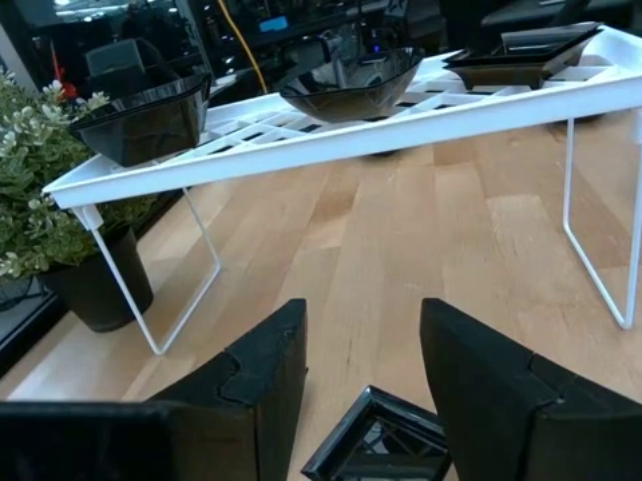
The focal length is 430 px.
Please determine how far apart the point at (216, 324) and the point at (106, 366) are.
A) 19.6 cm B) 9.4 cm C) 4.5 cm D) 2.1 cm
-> B) 9.4 cm
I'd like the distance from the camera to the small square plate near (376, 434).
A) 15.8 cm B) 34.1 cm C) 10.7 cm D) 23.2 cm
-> D) 23.2 cm
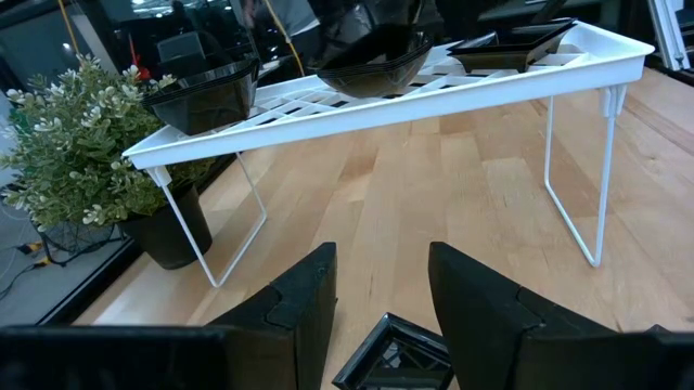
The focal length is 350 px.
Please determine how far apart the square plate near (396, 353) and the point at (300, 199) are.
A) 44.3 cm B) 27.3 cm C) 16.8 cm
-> B) 27.3 cm
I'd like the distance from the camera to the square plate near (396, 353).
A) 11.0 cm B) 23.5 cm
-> B) 23.5 cm
